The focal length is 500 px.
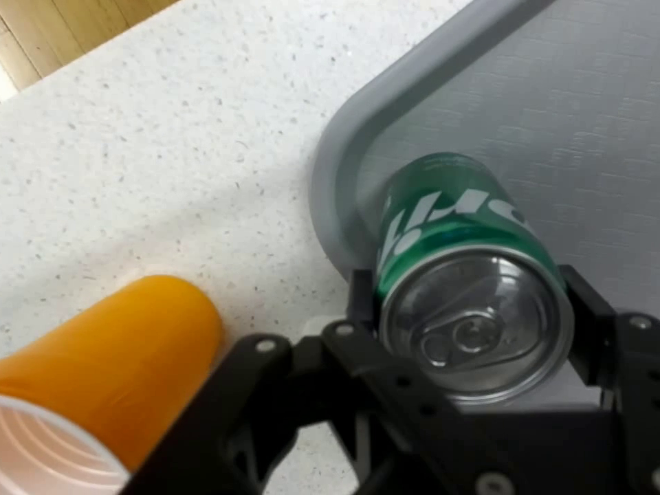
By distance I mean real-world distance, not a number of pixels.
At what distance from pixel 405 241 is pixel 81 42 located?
1.166 metres

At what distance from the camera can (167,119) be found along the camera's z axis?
0.774ft

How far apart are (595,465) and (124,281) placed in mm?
244

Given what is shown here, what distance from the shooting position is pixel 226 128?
0.234m

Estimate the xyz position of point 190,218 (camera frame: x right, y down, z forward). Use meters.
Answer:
(-0.068, -0.014, 0.253)

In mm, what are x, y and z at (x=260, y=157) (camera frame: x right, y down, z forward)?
(-32, -42, 237)

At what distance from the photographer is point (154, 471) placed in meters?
0.082

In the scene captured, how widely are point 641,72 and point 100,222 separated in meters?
0.258

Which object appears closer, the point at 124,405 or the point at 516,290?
the point at 516,290

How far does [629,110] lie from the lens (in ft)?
0.674

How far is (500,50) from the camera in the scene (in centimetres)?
20.4

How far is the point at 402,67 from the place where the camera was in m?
0.197

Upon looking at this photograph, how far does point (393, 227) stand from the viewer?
0.169m

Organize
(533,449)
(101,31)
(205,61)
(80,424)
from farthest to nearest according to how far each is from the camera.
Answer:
1. (101,31)
2. (205,61)
3. (80,424)
4. (533,449)

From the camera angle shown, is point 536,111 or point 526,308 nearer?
point 526,308

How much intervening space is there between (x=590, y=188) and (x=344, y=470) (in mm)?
209

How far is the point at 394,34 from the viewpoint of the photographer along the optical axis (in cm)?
21.0
